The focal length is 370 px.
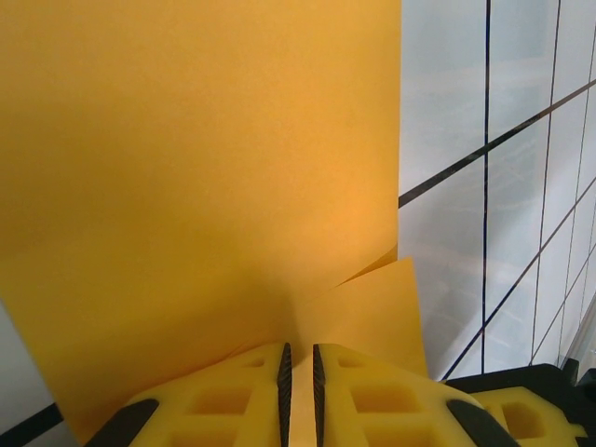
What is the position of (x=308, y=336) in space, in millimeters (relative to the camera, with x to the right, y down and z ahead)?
(3, 30, 100)

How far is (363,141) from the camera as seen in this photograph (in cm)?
10.5

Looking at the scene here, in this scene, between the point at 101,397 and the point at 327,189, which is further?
the point at 327,189

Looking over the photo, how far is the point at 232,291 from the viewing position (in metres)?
0.081

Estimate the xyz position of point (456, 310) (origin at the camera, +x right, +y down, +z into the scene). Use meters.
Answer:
(0.076, 0.040, 0.173)

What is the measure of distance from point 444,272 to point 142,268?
0.129 m

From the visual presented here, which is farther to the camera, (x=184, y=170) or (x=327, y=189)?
(x=327, y=189)

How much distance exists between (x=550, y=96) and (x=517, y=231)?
85 millimetres

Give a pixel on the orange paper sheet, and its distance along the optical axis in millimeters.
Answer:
[206,186], 73 millimeters

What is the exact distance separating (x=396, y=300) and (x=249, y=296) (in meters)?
0.062

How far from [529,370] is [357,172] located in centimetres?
9.0

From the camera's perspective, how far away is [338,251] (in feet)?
0.340

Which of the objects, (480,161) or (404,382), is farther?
(480,161)

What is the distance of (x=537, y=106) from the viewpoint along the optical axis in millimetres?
207

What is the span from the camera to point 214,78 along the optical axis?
7.0cm

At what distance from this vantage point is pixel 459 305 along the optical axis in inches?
6.86

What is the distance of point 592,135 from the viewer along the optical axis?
32.6cm

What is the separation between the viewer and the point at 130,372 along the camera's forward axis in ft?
0.226
